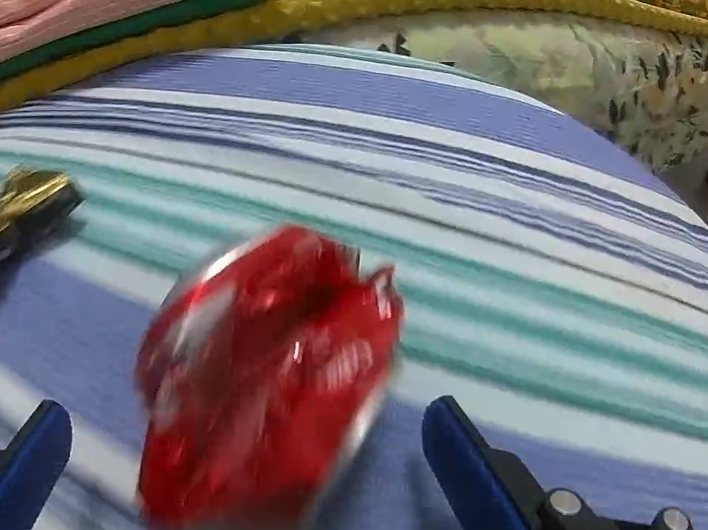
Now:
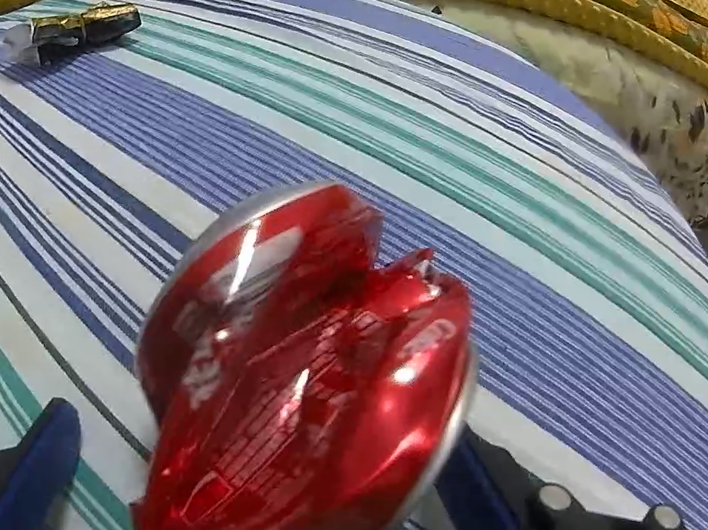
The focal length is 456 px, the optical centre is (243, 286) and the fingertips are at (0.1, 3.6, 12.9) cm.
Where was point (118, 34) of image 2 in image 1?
[58, 220]
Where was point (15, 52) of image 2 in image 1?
out of view
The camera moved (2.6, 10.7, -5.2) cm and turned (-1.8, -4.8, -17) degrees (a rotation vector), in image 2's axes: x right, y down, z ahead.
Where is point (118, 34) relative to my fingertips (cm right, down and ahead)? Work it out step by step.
Match in image 1: (58, 220)
Lens distortion: too large to triangulate
Estimated depth ~ 25.9 cm
Right of the camera ~ -8.2 cm
Down from the camera ~ -16.6 cm
From the fingertips = (right, down, depth) - fingertips = (-8.2, -16.6, 25.9) - (0.1, 3.6, 12.9) = (-8.3, -20.2, 13.0) cm
If I closed now, would that point be between the fingertips? no
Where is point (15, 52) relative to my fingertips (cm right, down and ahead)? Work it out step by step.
Match in image 1: out of view, so can't triangulate
Estimated depth ~ 23.5 cm
Right of the camera ~ -14.4 cm
Down from the camera ~ -14.9 cm
From the fingertips = (right, down, depth) - fingertips = (-14.4, -14.9, 23.5) - (0.1, 3.6, 12.9) = (-14.5, -18.5, 10.6) cm
If I closed now, would that point be between the fingertips? no
